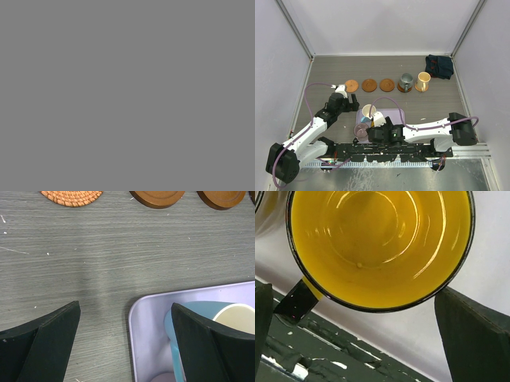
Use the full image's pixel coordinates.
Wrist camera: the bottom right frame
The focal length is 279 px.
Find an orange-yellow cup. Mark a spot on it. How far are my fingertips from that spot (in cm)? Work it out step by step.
Where the fingertips would meet: at (353, 291), depth ≈ 14.9 cm
Orange-yellow cup: at (378, 216), depth ≈ 16.7 cm
Ahead = object depth - fingertip depth = 16.7 - 14.9 = 1.8 cm
Right of the fingertips ≈ 1.5 cm
Down from the fingertips ≈ -4.3 cm
Total distance = sqrt(ahead^2 + right^2 + down^2) = sqrt(1.8^2 + 1.5^2 + (-4.3)^2) = 4.9 cm
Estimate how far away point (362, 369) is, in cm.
23.1
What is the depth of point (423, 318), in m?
0.224
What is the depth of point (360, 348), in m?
0.229
